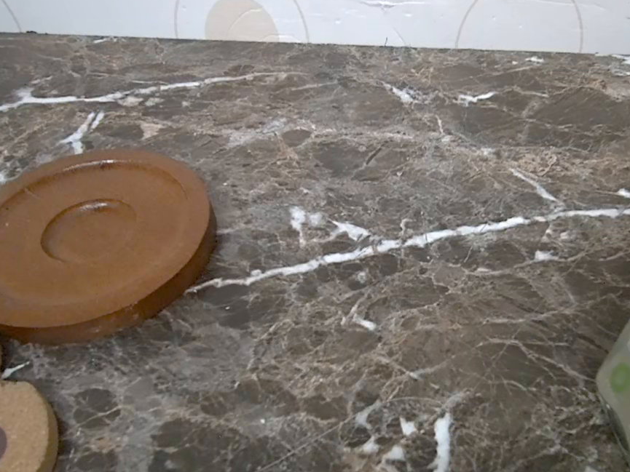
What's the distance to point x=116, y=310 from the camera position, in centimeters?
About 21.5 centimeters from the camera.
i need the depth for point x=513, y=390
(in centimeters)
Around 17.7 centimeters.
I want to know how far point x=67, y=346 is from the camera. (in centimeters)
Roughly 21.8 centimeters.
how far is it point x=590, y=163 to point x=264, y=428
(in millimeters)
Somewhere around 228 millimeters.
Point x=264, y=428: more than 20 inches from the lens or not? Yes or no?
no
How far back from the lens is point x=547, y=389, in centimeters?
Depth: 17.5 centimeters.
